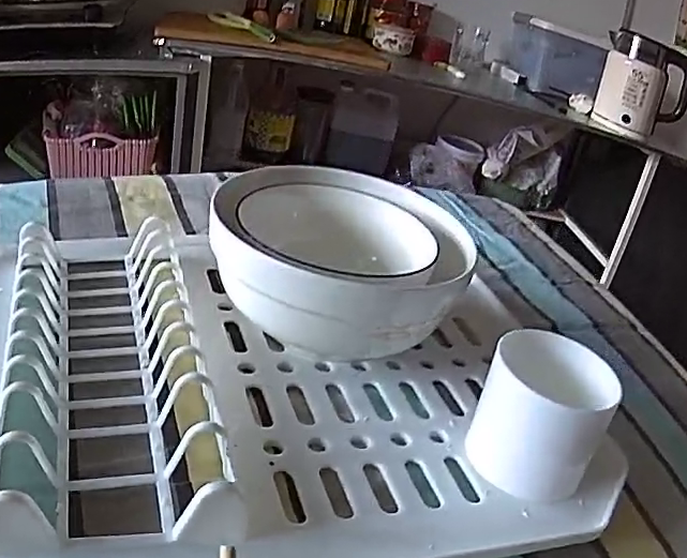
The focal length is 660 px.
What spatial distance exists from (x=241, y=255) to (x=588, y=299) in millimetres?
365

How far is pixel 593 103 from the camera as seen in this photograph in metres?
1.447

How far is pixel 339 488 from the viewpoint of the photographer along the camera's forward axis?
0.297 metres

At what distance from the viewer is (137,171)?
1252mm

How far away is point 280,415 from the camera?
0.334 metres

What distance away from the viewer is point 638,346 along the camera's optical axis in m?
0.523

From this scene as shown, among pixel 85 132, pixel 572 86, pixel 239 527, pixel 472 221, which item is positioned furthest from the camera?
pixel 572 86

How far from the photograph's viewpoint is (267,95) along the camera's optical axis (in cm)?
154.7

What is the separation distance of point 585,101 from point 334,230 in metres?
1.257

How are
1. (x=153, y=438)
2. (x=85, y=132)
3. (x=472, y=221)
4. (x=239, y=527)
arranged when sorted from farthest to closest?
(x=85, y=132)
(x=472, y=221)
(x=153, y=438)
(x=239, y=527)

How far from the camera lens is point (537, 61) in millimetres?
1534

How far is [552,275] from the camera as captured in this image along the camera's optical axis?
593 millimetres

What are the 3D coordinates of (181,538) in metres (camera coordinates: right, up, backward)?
(-0.064, -0.102, -0.242)

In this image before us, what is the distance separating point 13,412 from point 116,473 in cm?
5.5

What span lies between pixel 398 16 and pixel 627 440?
137.4 cm

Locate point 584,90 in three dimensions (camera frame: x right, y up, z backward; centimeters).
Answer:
(60.6, 49.9, -154.1)

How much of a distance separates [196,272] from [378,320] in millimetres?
158

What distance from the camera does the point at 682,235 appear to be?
183.4cm

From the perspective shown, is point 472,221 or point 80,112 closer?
point 472,221

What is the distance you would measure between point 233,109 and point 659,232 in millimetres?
1242

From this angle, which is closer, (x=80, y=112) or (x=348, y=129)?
(x=80, y=112)

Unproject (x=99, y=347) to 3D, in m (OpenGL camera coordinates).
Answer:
(-0.137, -0.036, -0.354)

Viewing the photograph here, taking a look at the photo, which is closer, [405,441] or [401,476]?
[401,476]
